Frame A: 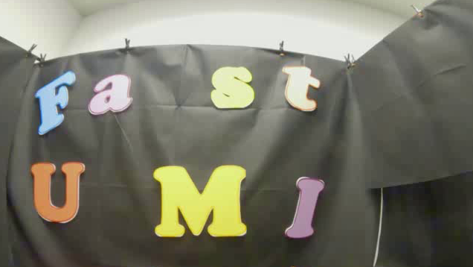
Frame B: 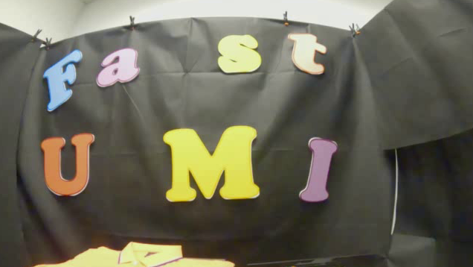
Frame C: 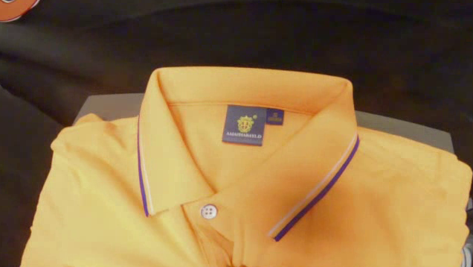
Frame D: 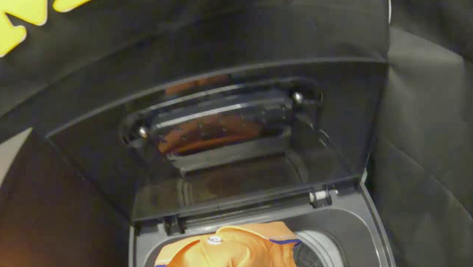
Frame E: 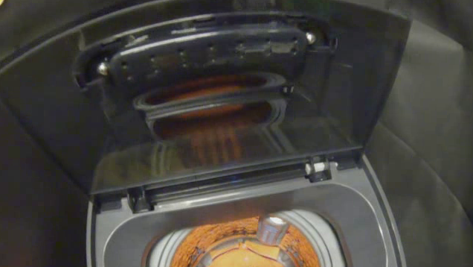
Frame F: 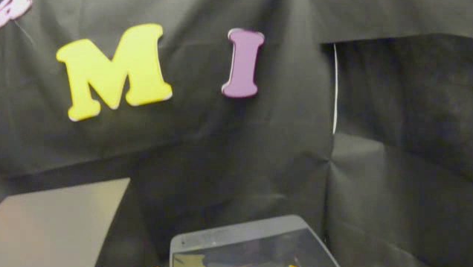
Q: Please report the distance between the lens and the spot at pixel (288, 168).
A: 94.8 cm from the camera.
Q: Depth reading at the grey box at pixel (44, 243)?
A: Around 22.3 cm.
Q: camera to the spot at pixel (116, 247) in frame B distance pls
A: The spot at pixel (116, 247) in frame B sits about 80.9 cm away.
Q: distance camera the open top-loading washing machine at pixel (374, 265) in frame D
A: It's about 25.1 cm away.
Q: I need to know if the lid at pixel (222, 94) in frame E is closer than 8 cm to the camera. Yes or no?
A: no
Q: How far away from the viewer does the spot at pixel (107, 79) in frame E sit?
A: Estimated at 15.2 cm.
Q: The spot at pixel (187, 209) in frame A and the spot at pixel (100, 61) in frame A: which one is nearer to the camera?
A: That's the spot at pixel (187, 209) in frame A.
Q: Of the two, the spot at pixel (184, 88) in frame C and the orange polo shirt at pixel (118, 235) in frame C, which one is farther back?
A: The farther one is the spot at pixel (184, 88) in frame C.
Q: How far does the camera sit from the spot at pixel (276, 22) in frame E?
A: Roughly 15.2 cm from the viewpoint.
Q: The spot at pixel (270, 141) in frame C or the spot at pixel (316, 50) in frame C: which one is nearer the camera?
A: The spot at pixel (270, 141) in frame C, by the look of it.
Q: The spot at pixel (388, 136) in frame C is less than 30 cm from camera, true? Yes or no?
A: yes
